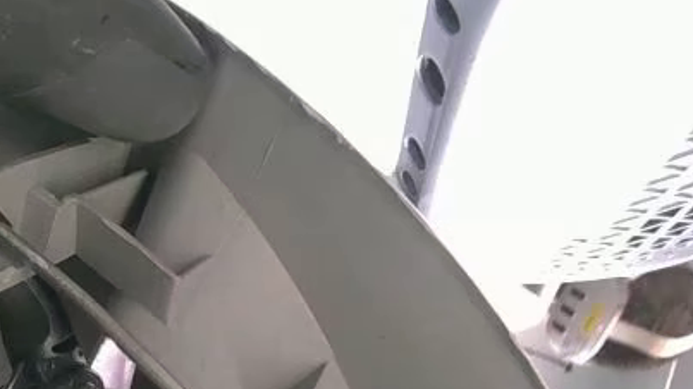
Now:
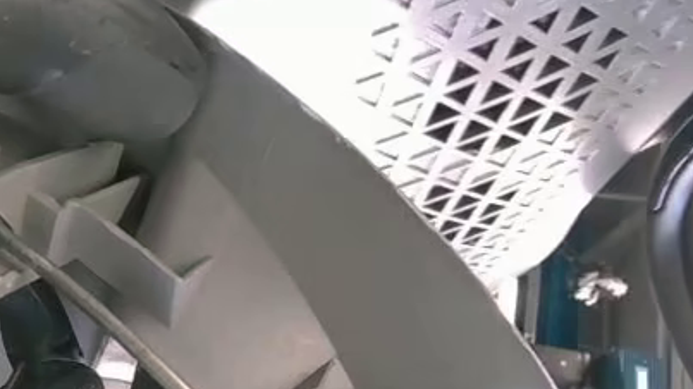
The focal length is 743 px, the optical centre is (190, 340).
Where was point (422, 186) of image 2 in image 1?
out of view
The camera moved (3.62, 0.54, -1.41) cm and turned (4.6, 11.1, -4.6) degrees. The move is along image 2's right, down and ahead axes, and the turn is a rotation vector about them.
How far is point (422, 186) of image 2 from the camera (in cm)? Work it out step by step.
Match in image 1: out of view, so can't triangulate
Depth: about 16.9 cm
